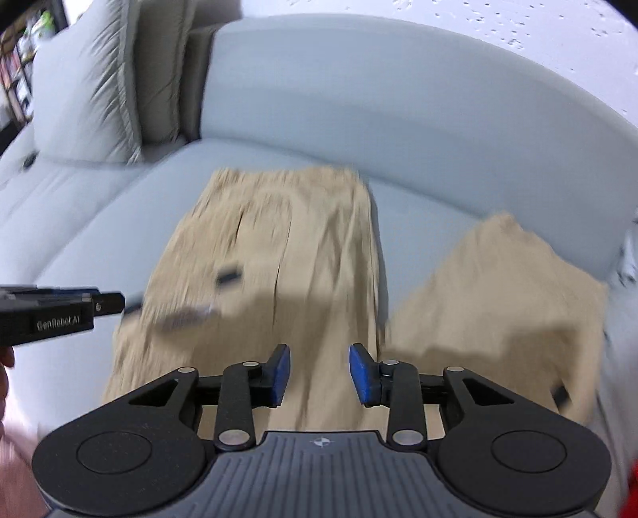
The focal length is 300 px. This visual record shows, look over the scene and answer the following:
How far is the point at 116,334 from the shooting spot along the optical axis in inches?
9.16

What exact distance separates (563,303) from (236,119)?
61.0 centimetres

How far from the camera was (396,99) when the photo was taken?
14.69 inches

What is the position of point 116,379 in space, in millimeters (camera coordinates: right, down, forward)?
(-180, 88, 197)

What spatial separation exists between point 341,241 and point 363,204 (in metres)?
0.067

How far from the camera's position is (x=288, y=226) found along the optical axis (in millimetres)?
318

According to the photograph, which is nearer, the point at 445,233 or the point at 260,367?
the point at 260,367

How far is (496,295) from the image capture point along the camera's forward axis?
0.884 feet

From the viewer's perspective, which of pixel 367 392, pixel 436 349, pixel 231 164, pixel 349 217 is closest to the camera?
pixel 367 392

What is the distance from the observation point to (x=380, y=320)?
26.4 cm

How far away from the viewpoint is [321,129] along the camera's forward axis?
446 millimetres

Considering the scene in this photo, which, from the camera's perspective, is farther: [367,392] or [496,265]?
[496,265]

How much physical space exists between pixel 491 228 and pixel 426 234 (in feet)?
0.296

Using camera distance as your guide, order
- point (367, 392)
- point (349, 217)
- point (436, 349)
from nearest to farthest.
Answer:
point (367, 392), point (436, 349), point (349, 217)

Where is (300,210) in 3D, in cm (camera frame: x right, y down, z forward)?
(-2.9, -7.4, 33.1)

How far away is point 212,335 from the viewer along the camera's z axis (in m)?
0.239

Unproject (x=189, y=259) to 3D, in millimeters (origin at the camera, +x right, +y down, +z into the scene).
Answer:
(-147, -18, 297)

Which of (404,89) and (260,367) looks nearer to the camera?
(260,367)

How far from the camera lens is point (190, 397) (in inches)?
2.79

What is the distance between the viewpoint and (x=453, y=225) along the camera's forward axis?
1.135 ft

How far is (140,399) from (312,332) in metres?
0.183

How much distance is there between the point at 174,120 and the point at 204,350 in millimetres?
557

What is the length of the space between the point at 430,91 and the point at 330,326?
35.4 centimetres
